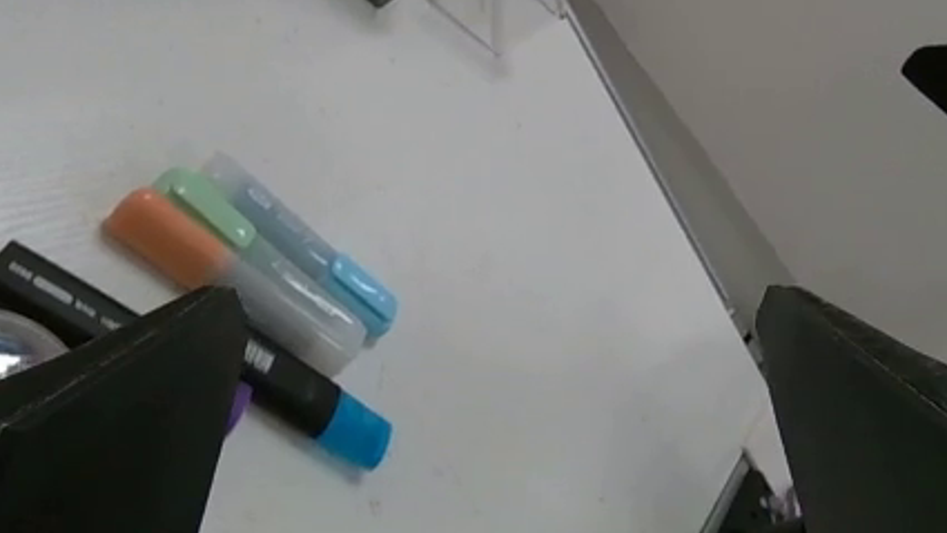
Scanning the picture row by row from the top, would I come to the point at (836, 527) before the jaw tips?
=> no
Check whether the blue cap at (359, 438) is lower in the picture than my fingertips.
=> yes
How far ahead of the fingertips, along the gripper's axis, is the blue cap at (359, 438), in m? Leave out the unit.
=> 0.080
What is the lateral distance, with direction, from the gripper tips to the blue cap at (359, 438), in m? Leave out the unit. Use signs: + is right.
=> -0.069
